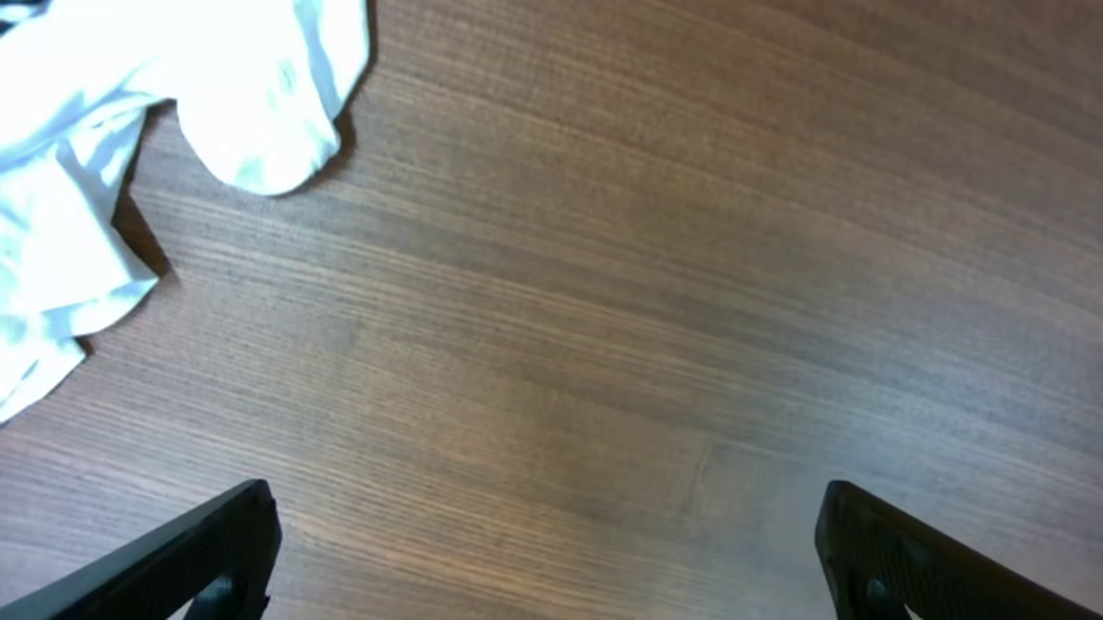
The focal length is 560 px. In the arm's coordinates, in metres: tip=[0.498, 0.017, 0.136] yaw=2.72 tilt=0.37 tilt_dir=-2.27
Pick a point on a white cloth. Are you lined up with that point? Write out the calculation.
White cloth: at (259, 61)
Where the gripper would land: (514, 356)
Gap right in the image ~ -0.094 m
Gap up in the image ~ 0.114 m
Image right, in the arm's axes = (cos(yaw), sin(yaw)) = (cos(2.72), sin(2.72)) = (-0.912, 0.409)
Image up, in the arm's axes = (-sin(yaw), cos(yaw)) = (-0.409, -0.912)
Move = gap right * image right + gap up * image up = -0.094 * (-0.912, 0.409) + 0.114 * (-0.409, -0.912) = (0.039, -0.142) m
Target = tip + move = (0.498, 0.017) + (0.039, -0.142) = (0.537, -0.125) m
Distance to move = sqrt(0.039**2 + (-0.142)**2) = 0.147 m
Lined up (within 0.02 m)? 0.147 >= 0.02, so no
